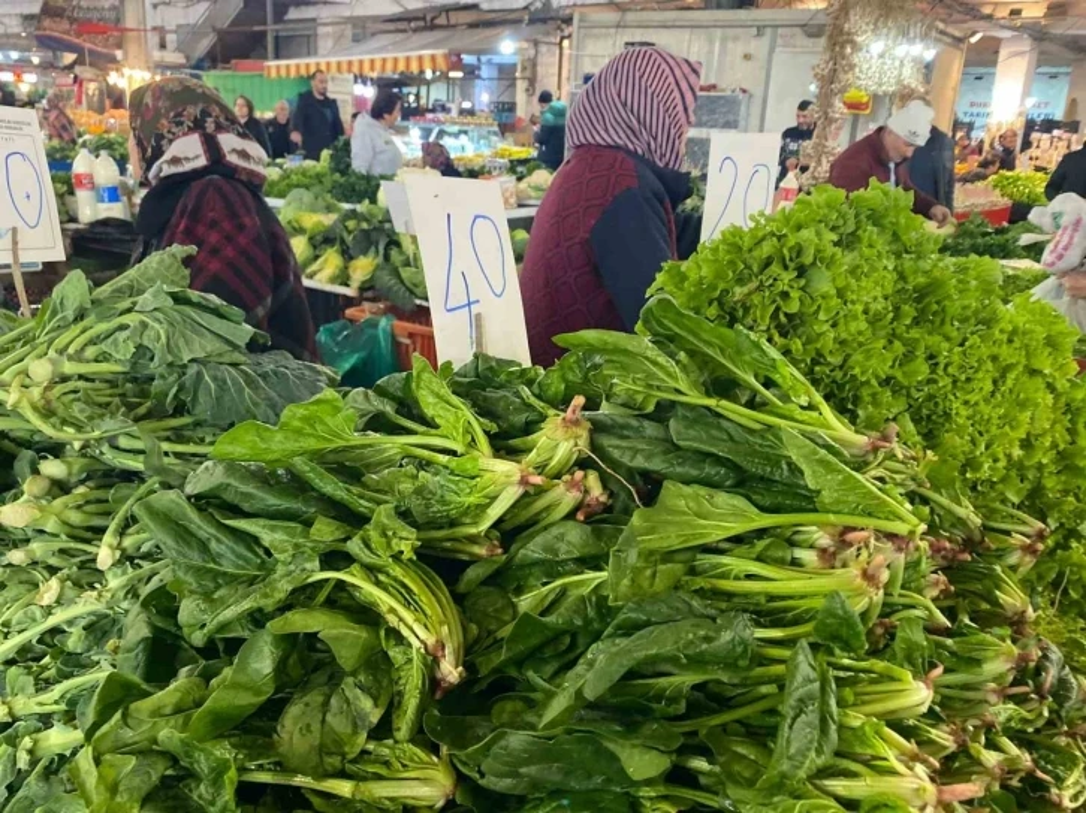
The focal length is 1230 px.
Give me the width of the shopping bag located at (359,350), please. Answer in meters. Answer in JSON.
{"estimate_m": 0.276}

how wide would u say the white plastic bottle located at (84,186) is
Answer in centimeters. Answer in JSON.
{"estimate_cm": 8.5}

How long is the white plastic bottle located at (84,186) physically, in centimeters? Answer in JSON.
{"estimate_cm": 29.7}

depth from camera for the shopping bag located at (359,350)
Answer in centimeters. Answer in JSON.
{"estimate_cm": 430.9}

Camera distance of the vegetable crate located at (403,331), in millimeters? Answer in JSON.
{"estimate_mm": 4463}

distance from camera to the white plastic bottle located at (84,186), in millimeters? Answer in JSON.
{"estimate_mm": 4905}

